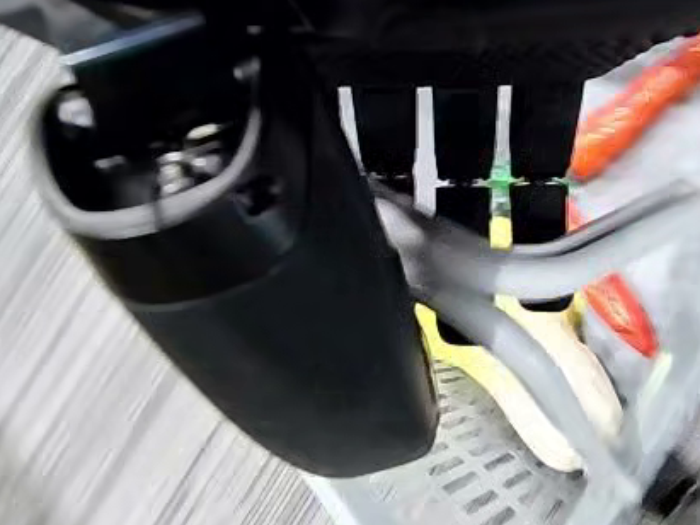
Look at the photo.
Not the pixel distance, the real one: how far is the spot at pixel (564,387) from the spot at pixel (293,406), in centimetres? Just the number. 9.6
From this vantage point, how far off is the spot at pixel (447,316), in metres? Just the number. 0.112
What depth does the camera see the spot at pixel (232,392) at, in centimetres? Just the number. 6.6
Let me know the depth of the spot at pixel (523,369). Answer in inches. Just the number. 4.9
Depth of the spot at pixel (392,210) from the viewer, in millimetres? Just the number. 110
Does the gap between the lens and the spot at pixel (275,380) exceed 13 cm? no
